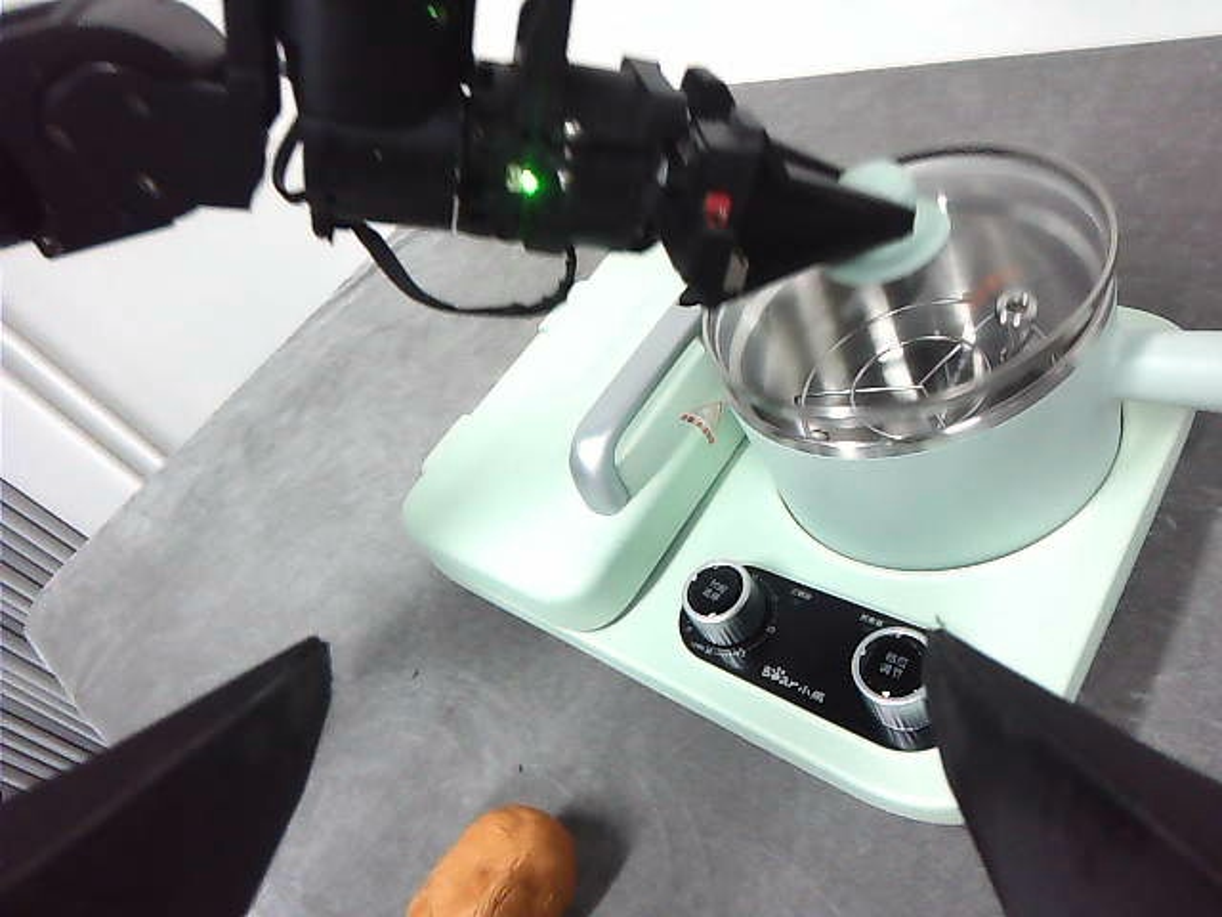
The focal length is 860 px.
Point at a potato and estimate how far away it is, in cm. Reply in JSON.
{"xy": [499, 864], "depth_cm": 37.1}
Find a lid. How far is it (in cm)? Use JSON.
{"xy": [1020, 209], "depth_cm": 34.9}
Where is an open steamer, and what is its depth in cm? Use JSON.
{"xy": [955, 480], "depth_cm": 31.7}
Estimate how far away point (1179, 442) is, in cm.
36.0
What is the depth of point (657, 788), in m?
0.414
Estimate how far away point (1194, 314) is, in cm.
45.2
